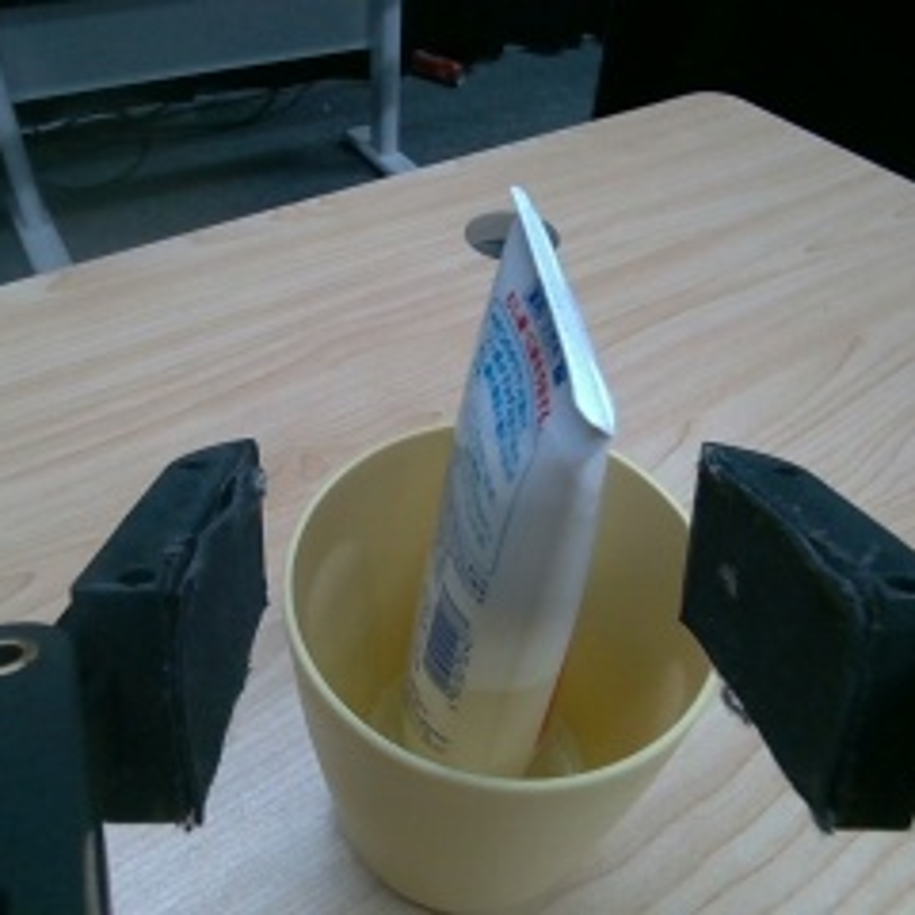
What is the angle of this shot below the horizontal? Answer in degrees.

46

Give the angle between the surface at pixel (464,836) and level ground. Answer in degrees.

86

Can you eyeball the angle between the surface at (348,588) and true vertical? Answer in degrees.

6

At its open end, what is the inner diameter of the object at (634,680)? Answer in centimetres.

8.0

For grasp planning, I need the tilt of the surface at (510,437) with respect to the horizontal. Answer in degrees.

69

